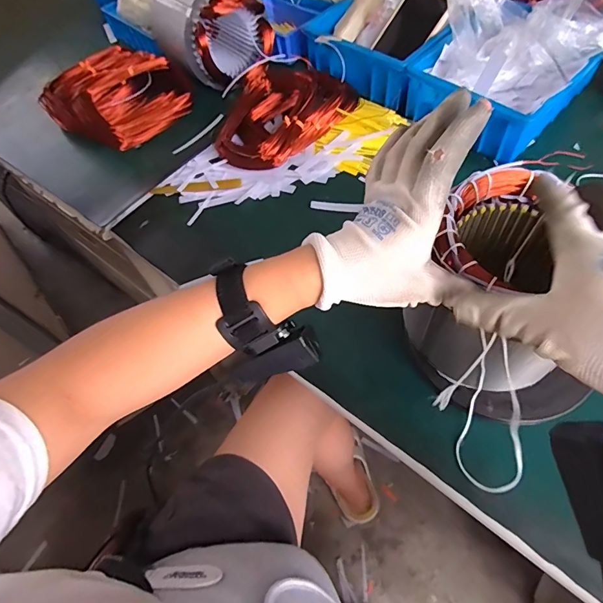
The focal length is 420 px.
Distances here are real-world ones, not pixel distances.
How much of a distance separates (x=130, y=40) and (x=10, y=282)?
45.95 inches

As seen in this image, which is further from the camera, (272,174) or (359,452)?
(359,452)

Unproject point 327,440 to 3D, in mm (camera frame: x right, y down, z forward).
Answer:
(49, 254, 782)

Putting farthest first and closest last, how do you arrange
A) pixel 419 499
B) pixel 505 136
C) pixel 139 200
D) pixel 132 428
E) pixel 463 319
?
pixel 132 428, pixel 419 499, pixel 139 200, pixel 505 136, pixel 463 319

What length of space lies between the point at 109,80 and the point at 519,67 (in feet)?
2.048

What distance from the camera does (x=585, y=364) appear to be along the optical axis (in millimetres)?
203

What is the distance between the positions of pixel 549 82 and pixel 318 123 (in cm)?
32.3

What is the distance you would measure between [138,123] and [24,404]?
0.506m

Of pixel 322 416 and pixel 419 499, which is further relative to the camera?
pixel 419 499

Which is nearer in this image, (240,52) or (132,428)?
(240,52)

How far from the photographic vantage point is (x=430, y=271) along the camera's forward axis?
28.2cm

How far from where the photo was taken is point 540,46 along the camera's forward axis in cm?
56.5

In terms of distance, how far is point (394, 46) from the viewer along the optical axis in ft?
2.151

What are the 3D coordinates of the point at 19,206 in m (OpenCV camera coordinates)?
(-0.914, -0.312, 1.399)

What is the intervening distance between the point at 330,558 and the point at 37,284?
1434 mm

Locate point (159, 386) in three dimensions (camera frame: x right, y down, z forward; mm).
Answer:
(-110, 65, 336)

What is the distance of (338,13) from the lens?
2.295ft

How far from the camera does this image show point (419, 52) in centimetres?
60.5

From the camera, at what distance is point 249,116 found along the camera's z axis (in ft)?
2.109

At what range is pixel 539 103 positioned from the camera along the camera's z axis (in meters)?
0.521

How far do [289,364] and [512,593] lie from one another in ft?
3.234

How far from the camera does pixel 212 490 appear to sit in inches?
22.99

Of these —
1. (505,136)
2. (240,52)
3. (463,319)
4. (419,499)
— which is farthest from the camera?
(419,499)
